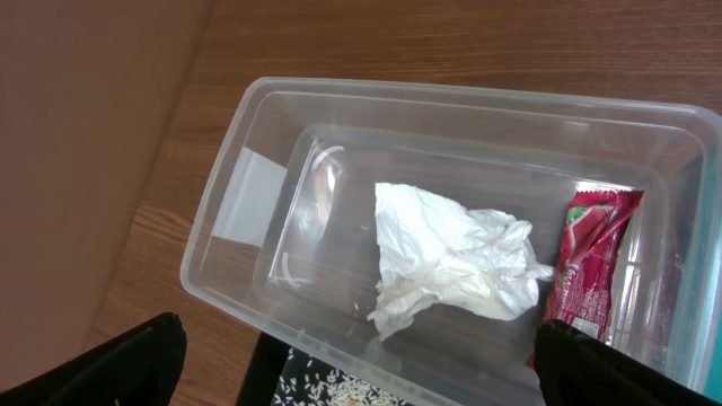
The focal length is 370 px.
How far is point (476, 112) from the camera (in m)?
0.242
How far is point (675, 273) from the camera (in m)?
0.232
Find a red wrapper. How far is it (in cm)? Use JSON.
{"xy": [600, 212], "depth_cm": 25.4}
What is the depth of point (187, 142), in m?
0.493
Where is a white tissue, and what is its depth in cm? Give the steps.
Position in the image: (457, 261)
Edge pixels: (380, 261), (551, 271)
Span in pixels = √((551 − 380)² + (271 − 261)²) = 171 px
Actual span ≈ 12.2 cm
Distance from the camera = focal length × actual span / span in pixels = 370 × 12.2 / 171 = 26.4 cm
